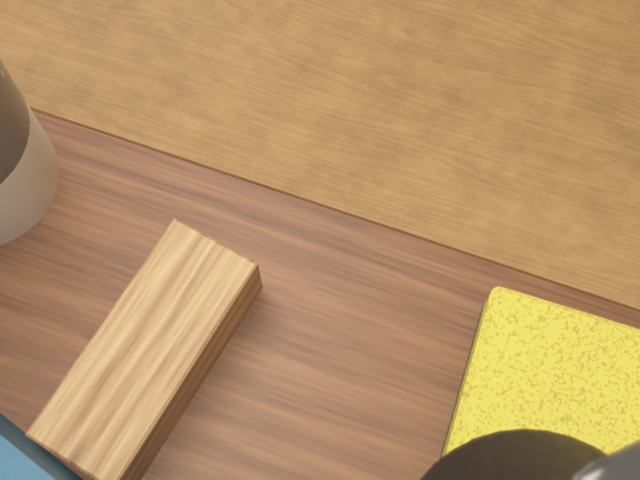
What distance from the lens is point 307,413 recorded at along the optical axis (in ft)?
1.113

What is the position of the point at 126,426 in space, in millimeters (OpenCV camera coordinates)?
(-64, 62, 309)

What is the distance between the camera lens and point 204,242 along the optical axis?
0.332 m

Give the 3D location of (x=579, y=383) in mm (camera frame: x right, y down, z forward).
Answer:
(89, 49, 318)

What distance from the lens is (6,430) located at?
29.0 centimetres

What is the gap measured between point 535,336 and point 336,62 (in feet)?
2.631

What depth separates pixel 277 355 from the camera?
1.138 ft

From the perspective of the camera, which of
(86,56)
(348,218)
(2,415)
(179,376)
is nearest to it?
(179,376)

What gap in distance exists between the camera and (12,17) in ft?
3.648

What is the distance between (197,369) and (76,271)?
0.229 ft

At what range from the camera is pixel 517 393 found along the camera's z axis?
1.039ft

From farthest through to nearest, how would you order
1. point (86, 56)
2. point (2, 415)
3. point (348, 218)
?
point (86, 56)
point (348, 218)
point (2, 415)

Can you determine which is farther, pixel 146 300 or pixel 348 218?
pixel 348 218

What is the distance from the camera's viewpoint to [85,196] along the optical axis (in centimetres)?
37.0

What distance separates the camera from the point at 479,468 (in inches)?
7.04

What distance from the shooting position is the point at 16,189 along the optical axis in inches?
13.37

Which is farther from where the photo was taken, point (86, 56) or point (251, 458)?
point (86, 56)

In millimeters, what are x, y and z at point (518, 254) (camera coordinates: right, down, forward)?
(213, 16, 1000)

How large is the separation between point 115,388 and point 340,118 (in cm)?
77.6

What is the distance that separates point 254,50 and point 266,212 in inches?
29.85

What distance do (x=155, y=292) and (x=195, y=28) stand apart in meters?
0.829

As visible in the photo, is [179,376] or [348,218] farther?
[348,218]

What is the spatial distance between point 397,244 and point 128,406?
0.393 feet
